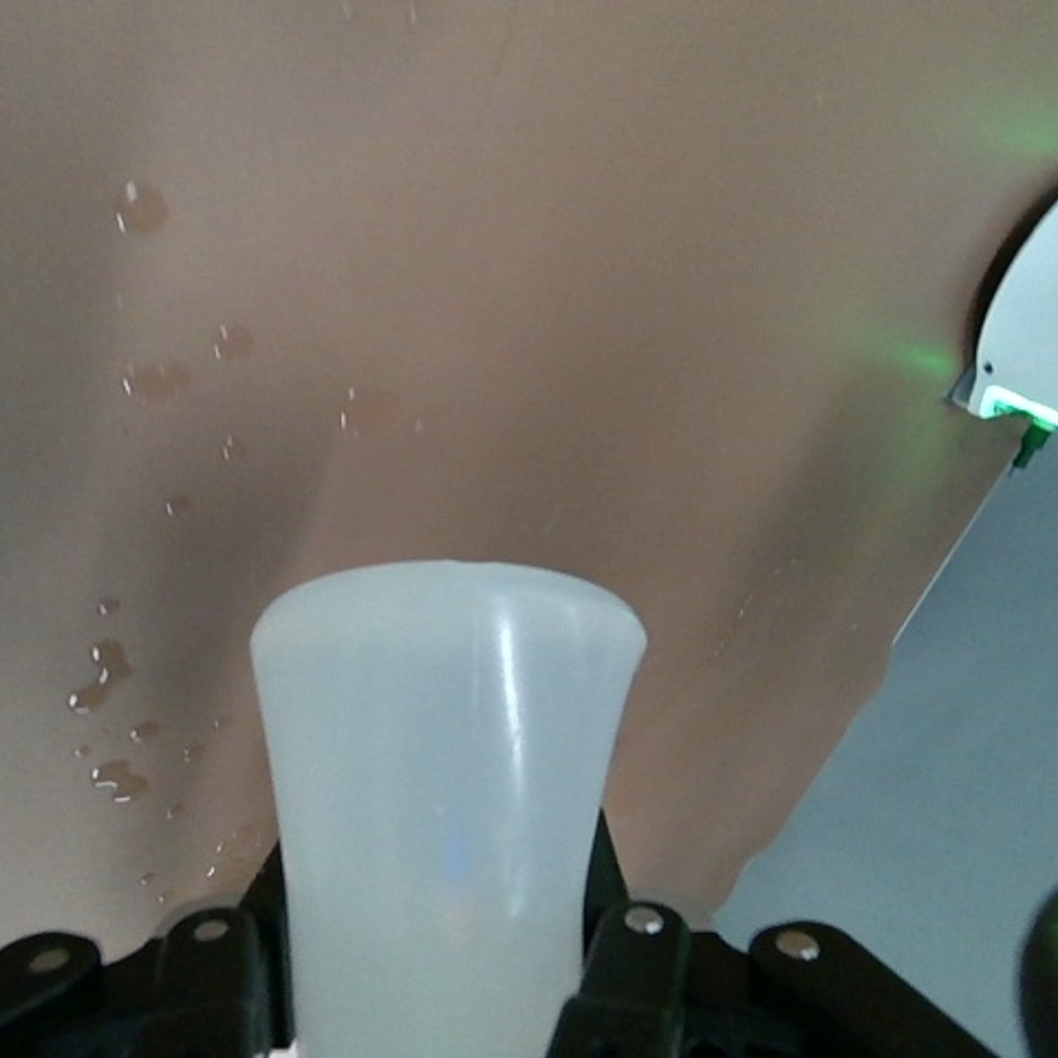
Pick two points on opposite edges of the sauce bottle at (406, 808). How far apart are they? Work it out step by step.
True size ≈ 5.2 cm
Opposite edges: (276, 808), (598, 808)
Size in the image = 598 - 276 = 322 px
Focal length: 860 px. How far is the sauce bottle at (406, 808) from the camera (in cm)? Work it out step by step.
Depth = focal length * true size / size in the image = 860 * 5.2 / 322 = 13.9 cm
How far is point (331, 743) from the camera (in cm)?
13.0
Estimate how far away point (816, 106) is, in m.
0.36
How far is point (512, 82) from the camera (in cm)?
27.2
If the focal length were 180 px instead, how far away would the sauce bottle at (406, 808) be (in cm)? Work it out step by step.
Depth = focal length * true size / size in the image = 180 * 5.2 / 322 = 2.9 cm
